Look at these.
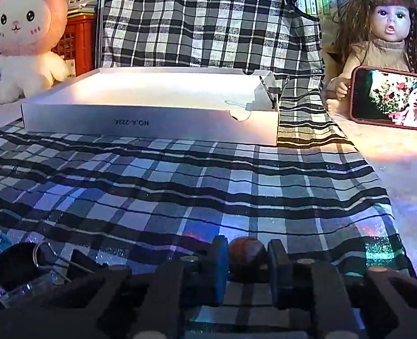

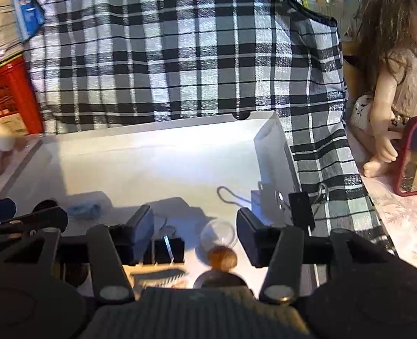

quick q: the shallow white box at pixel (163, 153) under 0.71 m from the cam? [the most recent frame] yes
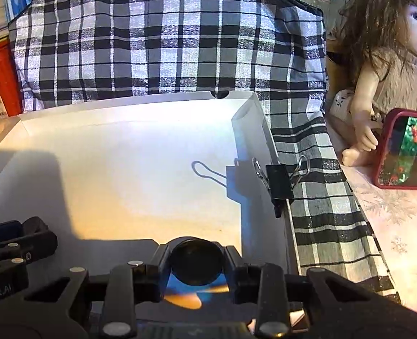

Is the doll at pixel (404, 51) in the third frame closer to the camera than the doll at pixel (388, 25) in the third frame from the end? yes
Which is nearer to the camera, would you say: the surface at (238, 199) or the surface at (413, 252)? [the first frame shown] the surface at (413, 252)
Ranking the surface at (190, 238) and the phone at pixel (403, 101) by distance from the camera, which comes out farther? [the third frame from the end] the phone at pixel (403, 101)
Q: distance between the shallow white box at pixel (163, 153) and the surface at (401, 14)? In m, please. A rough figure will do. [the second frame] 0.30 m
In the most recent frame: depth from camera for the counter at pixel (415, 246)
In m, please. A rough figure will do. 0.17 m
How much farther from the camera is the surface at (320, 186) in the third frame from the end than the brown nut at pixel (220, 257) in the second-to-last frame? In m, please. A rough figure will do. 0.05 m
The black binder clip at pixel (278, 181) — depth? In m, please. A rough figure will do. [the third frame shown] 0.18 m
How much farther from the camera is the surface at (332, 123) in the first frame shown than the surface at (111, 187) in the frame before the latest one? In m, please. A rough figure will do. 0.09 m
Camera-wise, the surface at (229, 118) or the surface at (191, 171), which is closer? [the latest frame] the surface at (191, 171)
